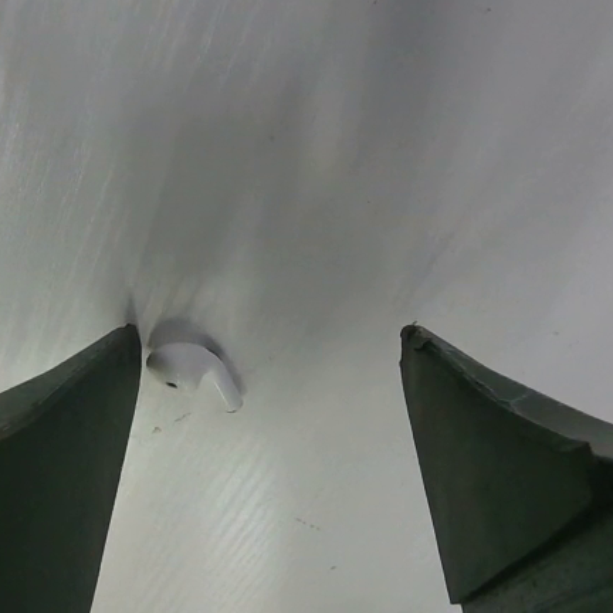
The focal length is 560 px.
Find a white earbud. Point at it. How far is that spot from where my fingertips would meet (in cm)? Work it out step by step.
Where the fingertips would meet: at (269, 337), depth ≈ 14.9 cm
White earbud: at (180, 365), depth ≈ 15.8 cm
Ahead = object depth − fingertip depth = 15.8 − 14.9 = 0.9 cm
Right of the fingertips ≈ -2.6 cm
Down from the fingertips ≈ 0.9 cm
Straight-line distance = √(ahead² + right² + down²) = √(0.9² + (-2.6)² + 0.9²) = 2.9 cm
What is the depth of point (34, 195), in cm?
12.6
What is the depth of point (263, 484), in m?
0.191
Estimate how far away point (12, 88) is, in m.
0.114
